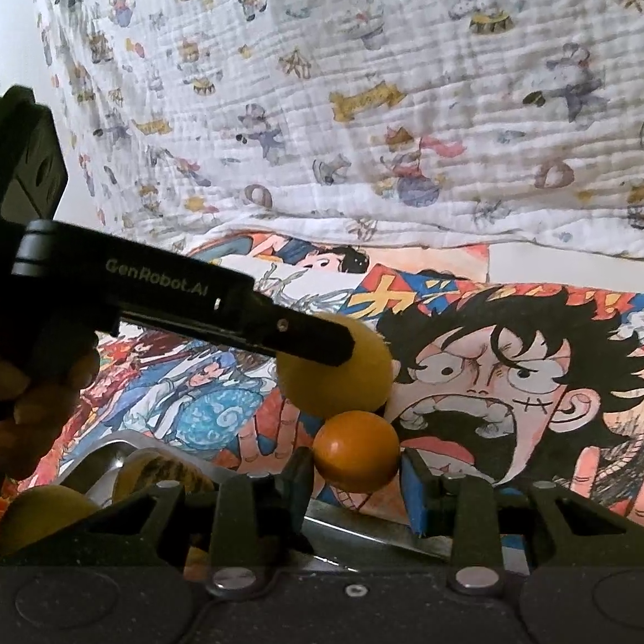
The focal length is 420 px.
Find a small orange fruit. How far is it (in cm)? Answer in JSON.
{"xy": [354, 456], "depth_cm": 13.1}
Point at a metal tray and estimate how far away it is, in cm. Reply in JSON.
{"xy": [97, 465], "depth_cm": 23.2}
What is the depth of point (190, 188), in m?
0.490
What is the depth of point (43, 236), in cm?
9.8
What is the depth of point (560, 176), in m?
0.300
